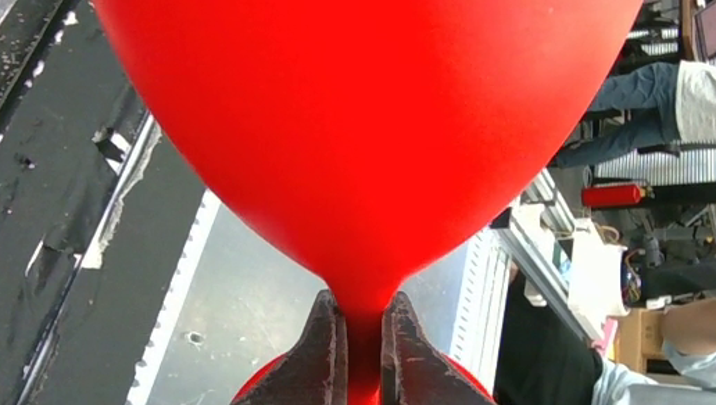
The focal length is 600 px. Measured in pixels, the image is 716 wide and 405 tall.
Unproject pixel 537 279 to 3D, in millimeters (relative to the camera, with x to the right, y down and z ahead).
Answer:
(255, 109, 841)

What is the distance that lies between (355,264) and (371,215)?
0.49 inches

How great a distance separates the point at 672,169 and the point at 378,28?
13.981 ft

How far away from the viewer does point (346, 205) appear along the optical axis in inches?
3.48

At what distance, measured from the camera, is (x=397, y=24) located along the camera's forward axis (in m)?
0.071

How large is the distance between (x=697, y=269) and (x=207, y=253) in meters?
0.776

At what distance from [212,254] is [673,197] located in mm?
4079

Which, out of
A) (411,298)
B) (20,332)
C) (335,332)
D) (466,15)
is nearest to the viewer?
(466,15)

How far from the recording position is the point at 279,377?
0.086 m

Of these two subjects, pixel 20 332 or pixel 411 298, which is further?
pixel 411 298

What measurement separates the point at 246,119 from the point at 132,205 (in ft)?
0.879

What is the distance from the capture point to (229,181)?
9.0 cm

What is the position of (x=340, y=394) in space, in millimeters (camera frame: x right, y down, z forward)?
(-2, 26, 81)

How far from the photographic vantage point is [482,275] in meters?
0.689

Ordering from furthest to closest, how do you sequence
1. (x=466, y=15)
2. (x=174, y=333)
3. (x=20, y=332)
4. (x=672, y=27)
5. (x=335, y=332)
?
(x=672, y=27)
(x=174, y=333)
(x=20, y=332)
(x=335, y=332)
(x=466, y=15)

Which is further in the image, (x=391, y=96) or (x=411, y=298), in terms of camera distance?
(x=411, y=298)

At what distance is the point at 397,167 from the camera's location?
83 mm

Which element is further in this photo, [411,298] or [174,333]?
[411,298]

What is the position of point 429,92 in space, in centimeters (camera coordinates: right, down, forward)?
(0.9, -1.4, 7.6)

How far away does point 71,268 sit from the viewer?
0.297m

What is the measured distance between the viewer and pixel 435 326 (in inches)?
23.19

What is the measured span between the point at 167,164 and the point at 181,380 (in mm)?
124

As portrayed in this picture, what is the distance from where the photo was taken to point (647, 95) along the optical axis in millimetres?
2729
